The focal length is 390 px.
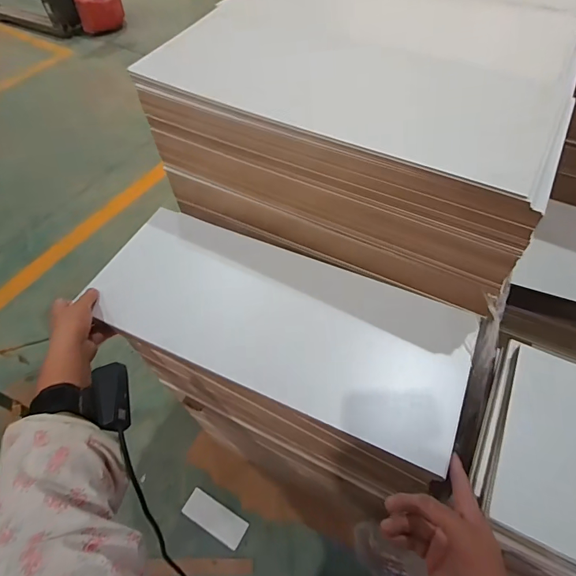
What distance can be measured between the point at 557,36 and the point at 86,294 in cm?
74.6

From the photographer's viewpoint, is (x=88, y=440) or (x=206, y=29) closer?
(x=88, y=440)

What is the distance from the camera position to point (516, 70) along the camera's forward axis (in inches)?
19.15

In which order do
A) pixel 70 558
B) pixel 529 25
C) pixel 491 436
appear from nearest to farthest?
pixel 70 558 < pixel 491 436 < pixel 529 25

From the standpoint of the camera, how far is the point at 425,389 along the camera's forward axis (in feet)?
1.67

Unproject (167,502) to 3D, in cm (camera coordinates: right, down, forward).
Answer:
(-39.1, 69.5, 125.9)

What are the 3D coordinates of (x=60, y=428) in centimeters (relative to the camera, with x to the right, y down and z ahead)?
(-21.5, 13.3, 36.9)

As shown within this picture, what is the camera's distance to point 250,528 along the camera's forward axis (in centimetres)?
122.6

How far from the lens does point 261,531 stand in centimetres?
122.0

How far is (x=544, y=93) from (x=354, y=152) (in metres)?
0.24

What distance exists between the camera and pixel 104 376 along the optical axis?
42.1 cm

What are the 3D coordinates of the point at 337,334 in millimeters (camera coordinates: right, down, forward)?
(78, 73, 608)

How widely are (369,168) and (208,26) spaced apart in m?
0.39

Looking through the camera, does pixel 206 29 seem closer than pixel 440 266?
No

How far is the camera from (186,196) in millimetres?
660

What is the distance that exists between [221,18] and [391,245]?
0.47 meters

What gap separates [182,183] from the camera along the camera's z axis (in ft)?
2.15

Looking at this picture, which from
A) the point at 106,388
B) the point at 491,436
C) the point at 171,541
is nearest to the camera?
the point at 106,388

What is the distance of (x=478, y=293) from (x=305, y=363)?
27.7 centimetres

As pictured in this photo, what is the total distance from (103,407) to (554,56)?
69.1 centimetres

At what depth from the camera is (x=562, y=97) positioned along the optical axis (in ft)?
1.51

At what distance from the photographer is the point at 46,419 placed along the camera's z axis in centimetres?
37.3

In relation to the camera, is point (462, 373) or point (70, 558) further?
point (462, 373)
